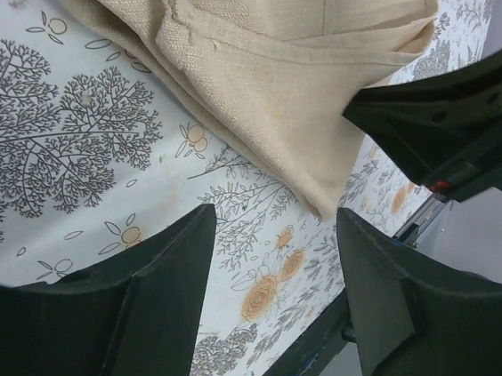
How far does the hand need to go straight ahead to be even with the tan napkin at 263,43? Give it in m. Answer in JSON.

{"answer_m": 0.079}

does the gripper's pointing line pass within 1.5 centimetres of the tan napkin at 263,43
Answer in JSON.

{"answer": false}

